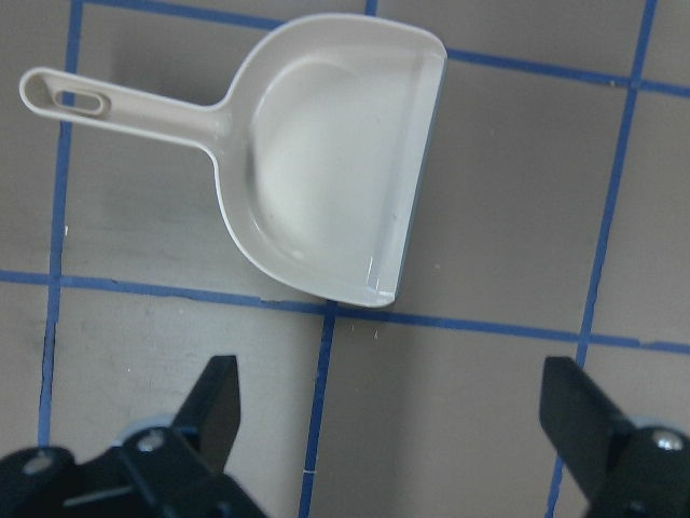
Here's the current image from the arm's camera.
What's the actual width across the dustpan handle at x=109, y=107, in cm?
3.2
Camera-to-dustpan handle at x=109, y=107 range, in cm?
37.4
